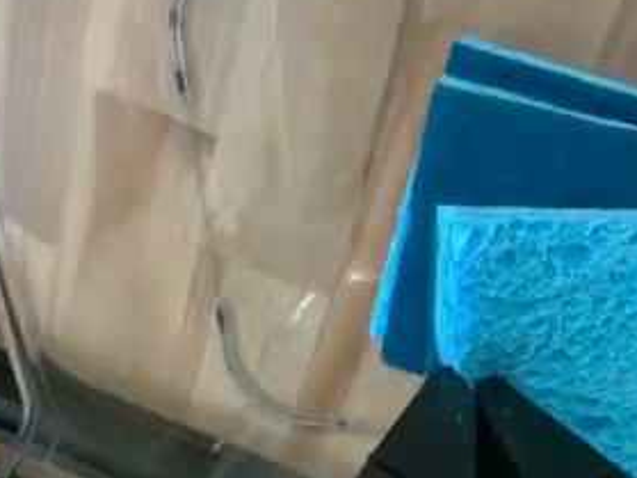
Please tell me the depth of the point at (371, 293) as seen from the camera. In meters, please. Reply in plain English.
It's 0.223 m away.
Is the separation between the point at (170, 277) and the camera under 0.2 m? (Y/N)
N.
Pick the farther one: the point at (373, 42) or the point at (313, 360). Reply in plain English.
It's the point at (313, 360).
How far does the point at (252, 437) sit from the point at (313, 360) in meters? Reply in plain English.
Close to 0.041 m.
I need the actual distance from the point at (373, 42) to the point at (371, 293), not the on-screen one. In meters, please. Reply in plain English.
I'd say 0.073 m.
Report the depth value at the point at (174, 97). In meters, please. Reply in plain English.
0.228 m or so.
